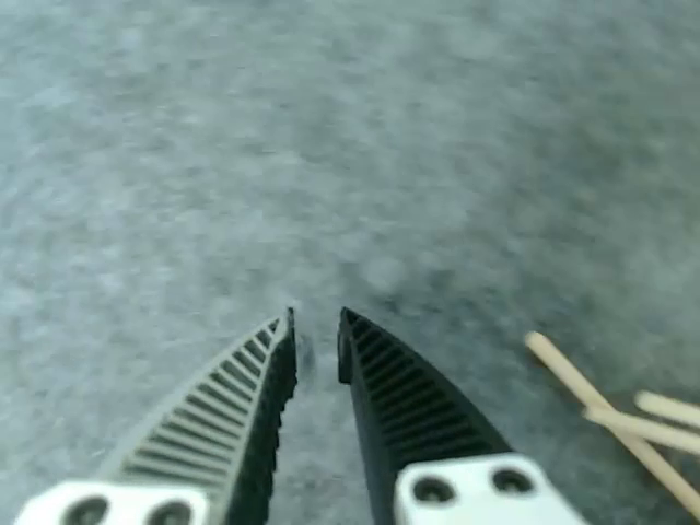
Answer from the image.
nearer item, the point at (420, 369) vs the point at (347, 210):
point at (420, 369)
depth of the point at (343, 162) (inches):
7
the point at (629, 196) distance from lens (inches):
7
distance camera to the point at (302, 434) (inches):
6
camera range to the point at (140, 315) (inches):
7
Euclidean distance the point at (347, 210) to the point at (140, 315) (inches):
3
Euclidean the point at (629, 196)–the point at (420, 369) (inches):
4
